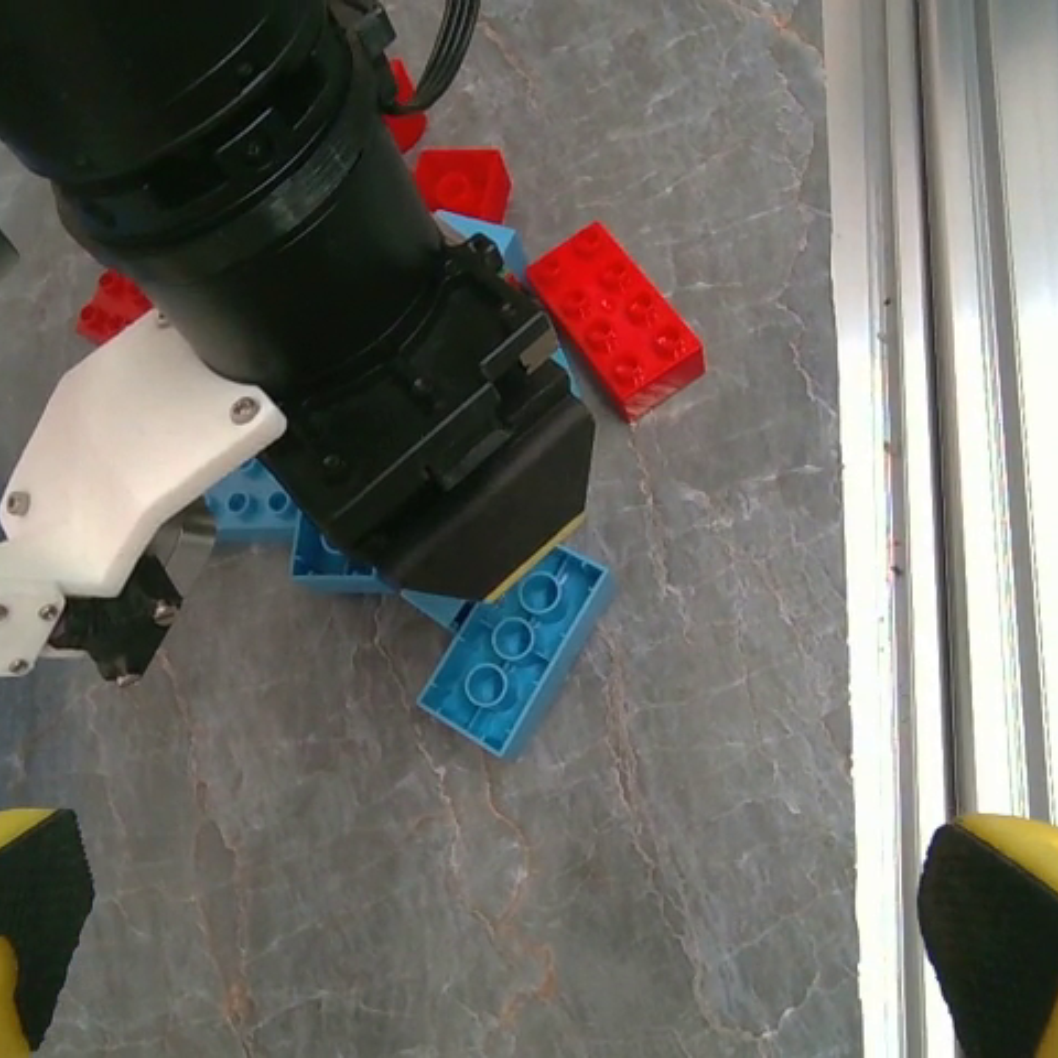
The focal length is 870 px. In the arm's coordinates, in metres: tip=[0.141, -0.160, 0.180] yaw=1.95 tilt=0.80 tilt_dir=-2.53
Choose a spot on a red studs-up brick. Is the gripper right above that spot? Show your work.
Red studs-up brick: pixel (616, 322)
Where the gripper would land: (652, 831)
Gap right in the image ~ 0.000 m
Gap up in the image ~ 0.159 m
Image right, in the arm's axes = (cos(yaw), sin(yaw)) = (cos(1.95), sin(1.95)) = (-0.370, 0.929)
Image up, in the arm's axes = (-sin(yaw), cos(yaw)) = (-0.929, -0.370)
Move = gap right * image right + gap up * image up = 0.000 * (-0.370, 0.929) + 0.159 * (-0.929, -0.370) = (-0.148, -0.059) m
Goal = tip + move = (0.141, -0.160) + (-0.148, -0.059) = (-0.007, -0.219) m
Length of the move = sqrt((-0.148)**2 + (-0.059)**2) = 0.159 m
Lined up (within 0.02 m)? 0.159 >= 0.02, so no
